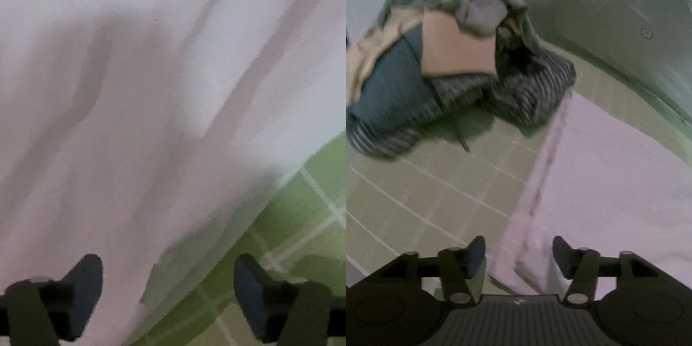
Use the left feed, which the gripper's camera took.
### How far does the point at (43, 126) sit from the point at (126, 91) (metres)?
Just about 0.062 metres.

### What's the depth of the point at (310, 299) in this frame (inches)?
Looks like 3.3 inches.

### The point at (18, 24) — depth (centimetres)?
Roughly 31.0 centimetres.

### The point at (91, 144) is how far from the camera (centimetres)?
23.5 centimetres, roughly.

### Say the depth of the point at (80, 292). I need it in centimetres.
10.2 centimetres from the camera.

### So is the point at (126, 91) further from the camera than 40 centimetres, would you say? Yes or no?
No

